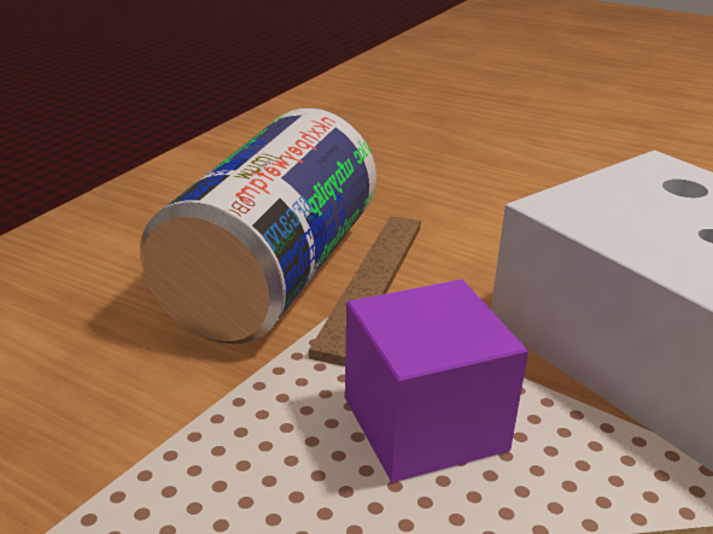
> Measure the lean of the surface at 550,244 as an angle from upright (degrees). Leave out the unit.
0
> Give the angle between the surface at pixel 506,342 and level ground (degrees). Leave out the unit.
0
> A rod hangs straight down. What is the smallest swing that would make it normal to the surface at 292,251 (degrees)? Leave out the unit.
70
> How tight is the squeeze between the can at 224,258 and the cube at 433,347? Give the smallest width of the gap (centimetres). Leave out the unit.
4
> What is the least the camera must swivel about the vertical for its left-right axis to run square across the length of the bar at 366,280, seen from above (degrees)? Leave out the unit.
17
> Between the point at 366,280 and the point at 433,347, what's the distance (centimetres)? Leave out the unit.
12
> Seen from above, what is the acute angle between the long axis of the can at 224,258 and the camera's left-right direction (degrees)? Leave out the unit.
70
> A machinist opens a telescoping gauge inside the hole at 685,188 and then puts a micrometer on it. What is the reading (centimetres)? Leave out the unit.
2
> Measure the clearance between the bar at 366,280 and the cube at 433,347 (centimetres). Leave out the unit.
2
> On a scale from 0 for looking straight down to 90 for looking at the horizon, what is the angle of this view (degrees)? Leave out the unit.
59
